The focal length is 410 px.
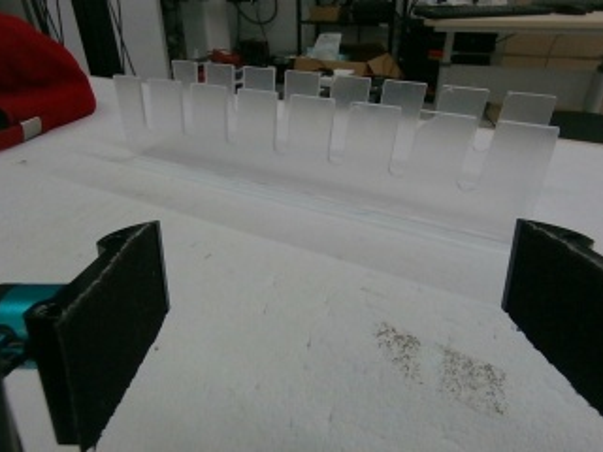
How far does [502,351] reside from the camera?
0.16m

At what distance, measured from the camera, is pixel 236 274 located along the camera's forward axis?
20.7cm

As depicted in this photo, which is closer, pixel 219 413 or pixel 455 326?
pixel 219 413

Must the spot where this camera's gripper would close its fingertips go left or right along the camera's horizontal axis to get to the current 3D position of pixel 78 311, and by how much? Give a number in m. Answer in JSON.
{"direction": "left", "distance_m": 0.041}

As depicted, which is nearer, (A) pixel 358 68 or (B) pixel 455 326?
(B) pixel 455 326

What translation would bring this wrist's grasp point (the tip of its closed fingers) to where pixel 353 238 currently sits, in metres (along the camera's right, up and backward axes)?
(0.023, -0.001, -0.121)

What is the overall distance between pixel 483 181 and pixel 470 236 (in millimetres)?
34

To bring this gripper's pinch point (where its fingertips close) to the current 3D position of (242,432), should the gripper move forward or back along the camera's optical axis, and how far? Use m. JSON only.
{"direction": "forward", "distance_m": 0.023}

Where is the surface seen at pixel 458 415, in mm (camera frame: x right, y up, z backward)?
(54, -65, -141)

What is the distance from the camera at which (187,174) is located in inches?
12.10

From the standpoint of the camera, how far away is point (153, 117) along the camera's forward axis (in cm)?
30.4

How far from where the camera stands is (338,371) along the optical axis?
156mm

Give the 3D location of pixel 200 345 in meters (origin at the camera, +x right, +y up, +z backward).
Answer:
(-0.041, -0.049, -0.167)

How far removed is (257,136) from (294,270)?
10.4 cm

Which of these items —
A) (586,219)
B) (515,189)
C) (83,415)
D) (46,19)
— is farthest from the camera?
(46,19)

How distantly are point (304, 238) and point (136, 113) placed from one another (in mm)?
175

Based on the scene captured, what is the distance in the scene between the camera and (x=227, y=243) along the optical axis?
229mm

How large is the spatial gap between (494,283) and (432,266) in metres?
0.03

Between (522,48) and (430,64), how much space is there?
0.53 metres

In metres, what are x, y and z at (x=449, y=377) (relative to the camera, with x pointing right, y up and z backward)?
(0.055, -0.057, -0.154)

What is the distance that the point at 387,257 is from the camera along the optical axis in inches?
8.56

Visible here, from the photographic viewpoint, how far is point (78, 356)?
63 mm

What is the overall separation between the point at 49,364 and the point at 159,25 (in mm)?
2645

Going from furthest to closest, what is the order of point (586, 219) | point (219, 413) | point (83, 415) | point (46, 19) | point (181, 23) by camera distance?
point (181, 23) > point (46, 19) > point (586, 219) > point (219, 413) > point (83, 415)

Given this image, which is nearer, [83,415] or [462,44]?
[83,415]

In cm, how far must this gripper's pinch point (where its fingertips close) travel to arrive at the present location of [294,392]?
6.6

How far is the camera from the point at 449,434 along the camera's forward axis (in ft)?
0.44
